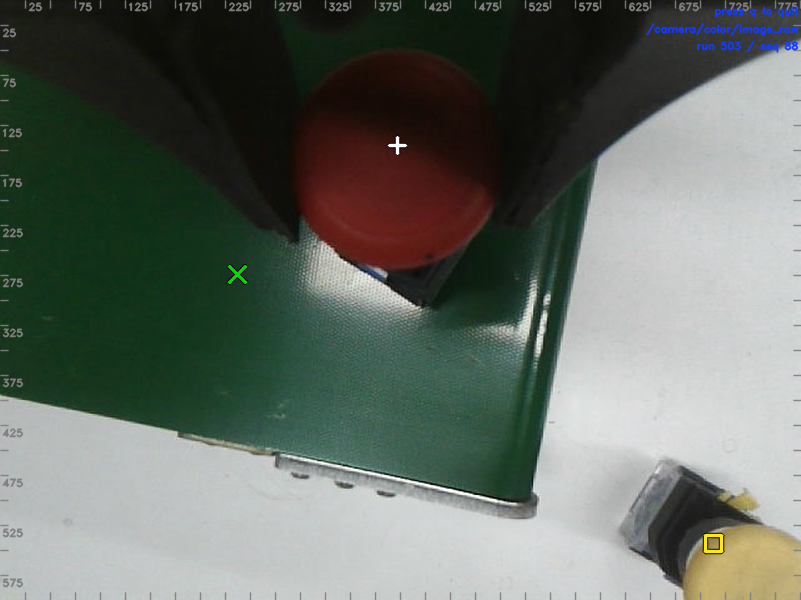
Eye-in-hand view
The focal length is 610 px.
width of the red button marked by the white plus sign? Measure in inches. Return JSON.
{"estimate_in": 1.6}
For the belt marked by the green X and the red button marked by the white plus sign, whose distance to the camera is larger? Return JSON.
{"estimate": "belt"}
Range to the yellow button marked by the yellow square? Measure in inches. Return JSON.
{"estimate_in": 7.1}
